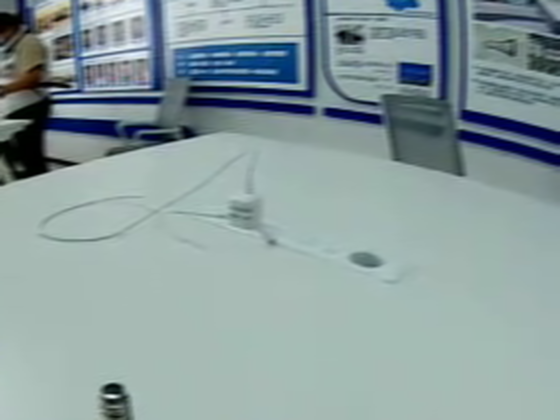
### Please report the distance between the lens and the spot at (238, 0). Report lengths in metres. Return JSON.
{"estimate_m": 2.4}

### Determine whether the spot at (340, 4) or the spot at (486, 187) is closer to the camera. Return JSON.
{"estimate": "spot at (486, 187)"}

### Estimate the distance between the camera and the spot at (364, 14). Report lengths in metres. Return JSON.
{"estimate_m": 2.0}

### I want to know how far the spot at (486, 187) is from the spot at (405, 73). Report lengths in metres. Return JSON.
{"estimate_m": 1.3}

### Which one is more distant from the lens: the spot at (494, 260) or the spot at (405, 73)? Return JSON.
{"estimate": "spot at (405, 73)"}

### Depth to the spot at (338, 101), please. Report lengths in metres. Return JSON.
{"estimate_m": 2.3}

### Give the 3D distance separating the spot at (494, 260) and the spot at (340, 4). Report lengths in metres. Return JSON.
{"estimate_m": 1.9}

